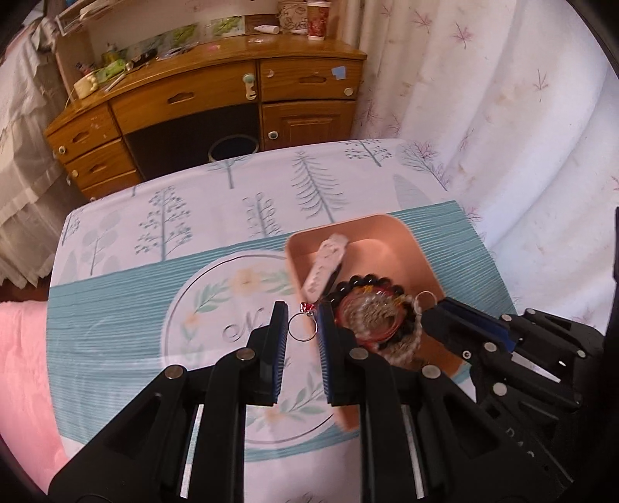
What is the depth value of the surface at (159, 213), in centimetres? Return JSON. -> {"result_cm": 28.2}
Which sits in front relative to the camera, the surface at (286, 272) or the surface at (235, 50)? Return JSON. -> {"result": "surface at (286, 272)"}
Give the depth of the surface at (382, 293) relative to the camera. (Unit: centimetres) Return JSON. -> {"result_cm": 21.6}
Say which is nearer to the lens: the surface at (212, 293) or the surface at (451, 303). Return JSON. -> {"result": "surface at (451, 303)"}
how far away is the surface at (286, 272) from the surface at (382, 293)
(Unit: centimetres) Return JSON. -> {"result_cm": 10.0}
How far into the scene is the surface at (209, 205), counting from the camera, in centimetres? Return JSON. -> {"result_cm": 29.1}
